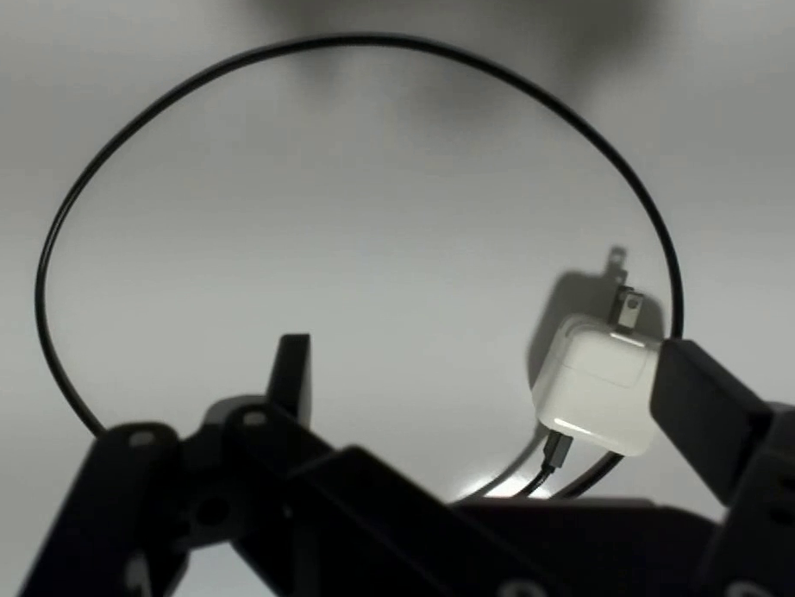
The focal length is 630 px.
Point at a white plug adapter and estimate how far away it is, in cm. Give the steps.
Position in the image: (594, 384)
Edge pixels: (584, 440), (636, 292)
Span in the image = √((636 − 584)² + (440 − 292)²) = 157 px
True span ≈ 6.2 cm
Distance from the camera = focal length × true span / span in the image = 630 × 6.2 / 157 = 24.9 cm
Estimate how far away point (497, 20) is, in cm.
25.4
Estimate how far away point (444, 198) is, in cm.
27.0
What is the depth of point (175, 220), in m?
0.286
